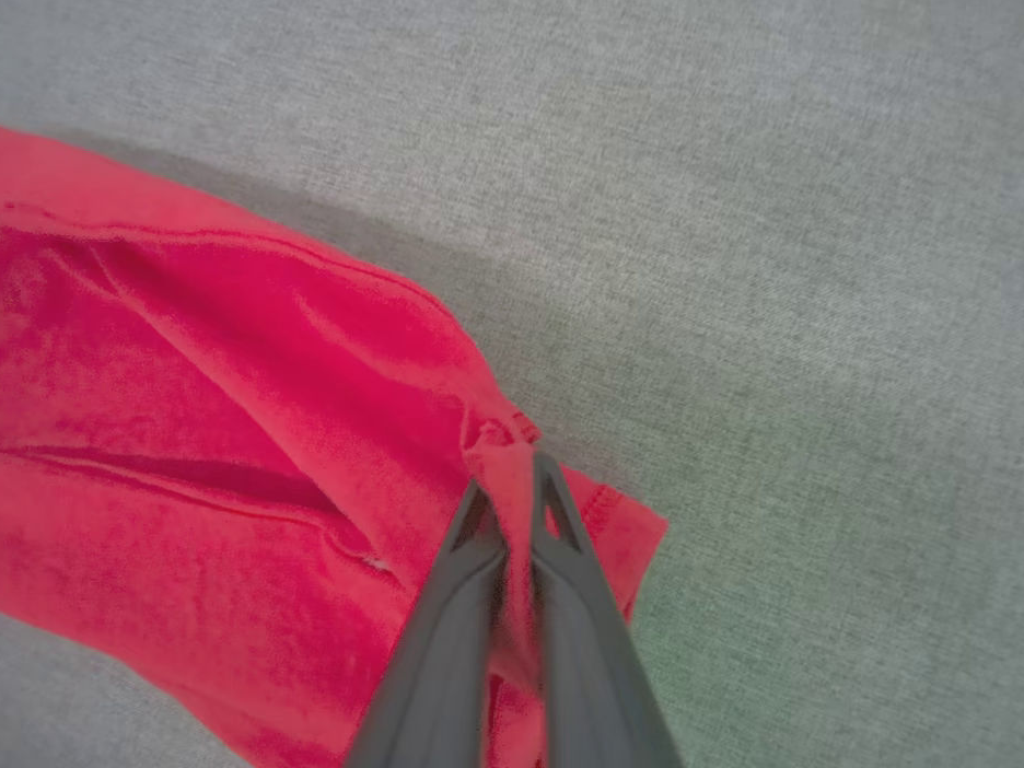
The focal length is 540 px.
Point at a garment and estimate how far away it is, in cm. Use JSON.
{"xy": [192, 414], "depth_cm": 16.7}
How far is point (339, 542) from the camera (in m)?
0.148
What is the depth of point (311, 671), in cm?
14.7
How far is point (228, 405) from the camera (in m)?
0.166
